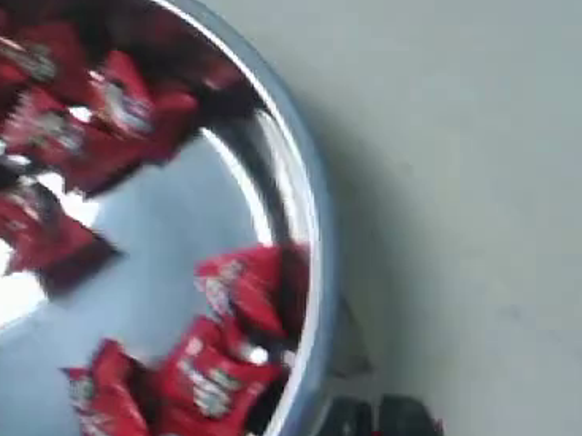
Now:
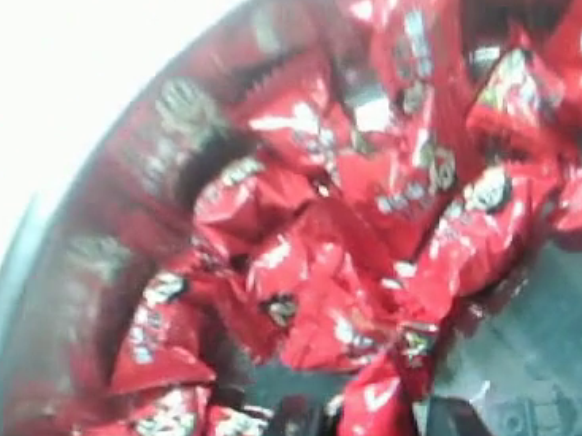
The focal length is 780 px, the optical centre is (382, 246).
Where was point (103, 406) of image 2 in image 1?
out of view
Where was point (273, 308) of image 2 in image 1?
out of view
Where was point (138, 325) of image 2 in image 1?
out of view
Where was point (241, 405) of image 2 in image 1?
out of view
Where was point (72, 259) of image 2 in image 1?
out of view
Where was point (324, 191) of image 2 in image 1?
out of view
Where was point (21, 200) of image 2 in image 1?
out of view
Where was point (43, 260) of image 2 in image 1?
out of view
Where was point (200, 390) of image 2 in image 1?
out of view
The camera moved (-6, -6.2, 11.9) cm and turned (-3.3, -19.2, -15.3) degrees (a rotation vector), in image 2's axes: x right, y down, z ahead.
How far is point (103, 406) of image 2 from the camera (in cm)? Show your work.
Match in image 1: out of view, so can't triangulate
Estimated depth ≈ 19.8 cm
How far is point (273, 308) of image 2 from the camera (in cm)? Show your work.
Match in image 1: out of view, so can't triangulate
Estimated depth ≈ 18.5 cm
